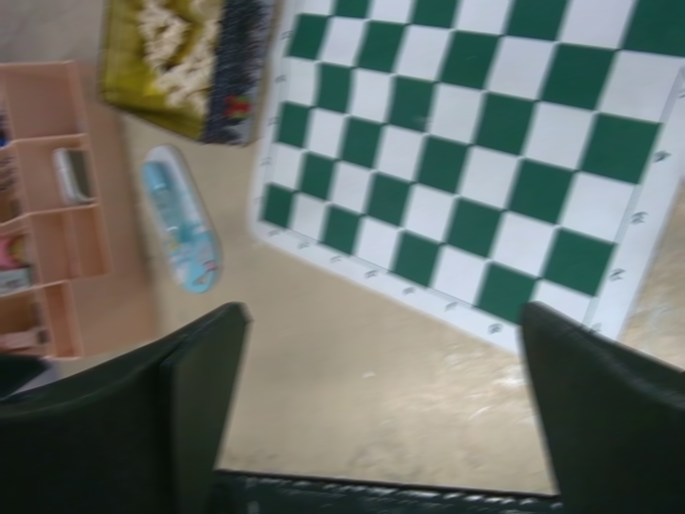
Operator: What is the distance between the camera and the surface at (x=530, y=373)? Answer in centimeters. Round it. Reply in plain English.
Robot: Seen from the camera, the surface at (x=530, y=373) lies at a depth of 13 cm.
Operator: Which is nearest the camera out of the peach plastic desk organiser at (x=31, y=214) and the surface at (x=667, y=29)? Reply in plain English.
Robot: Of the peach plastic desk organiser at (x=31, y=214) and the surface at (x=667, y=29), the shallower in depth is the surface at (x=667, y=29).
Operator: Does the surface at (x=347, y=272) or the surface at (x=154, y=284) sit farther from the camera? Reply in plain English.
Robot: Of the surface at (x=347, y=272) and the surface at (x=154, y=284), the camera is farther from the surface at (x=154, y=284).
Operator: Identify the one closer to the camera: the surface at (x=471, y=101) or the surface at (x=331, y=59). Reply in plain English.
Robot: Of the surface at (x=471, y=101) and the surface at (x=331, y=59), nearest the camera position is the surface at (x=471, y=101).
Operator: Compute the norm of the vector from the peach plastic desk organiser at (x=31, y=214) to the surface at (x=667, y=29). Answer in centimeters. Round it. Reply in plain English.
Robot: The distance separating the peach plastic desk organiser at (x=31, y=214) and the surface at (x=667, y=29) is roughly 60 cm.
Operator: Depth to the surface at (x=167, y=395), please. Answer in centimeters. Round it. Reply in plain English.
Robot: Along the camera's viewing axis, the surface at (x=167, y=395) is 10 cm out.
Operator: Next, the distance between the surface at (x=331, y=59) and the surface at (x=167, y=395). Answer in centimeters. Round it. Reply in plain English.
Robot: From the surface at (x=331, y=59) to the surface at (x=167, y=395) it is 34 cm.
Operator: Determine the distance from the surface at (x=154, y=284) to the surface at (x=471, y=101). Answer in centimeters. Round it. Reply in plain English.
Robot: As the crow flies, the surface at (x=154, y=284) to the surface at (x=471, y=101) is 42 cm.
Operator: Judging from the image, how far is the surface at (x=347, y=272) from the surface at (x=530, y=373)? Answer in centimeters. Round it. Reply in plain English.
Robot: Measured in 3D, the distance from the surface at (x=347, y=272) to the surface at (x=530, y=373) is 27 cm.
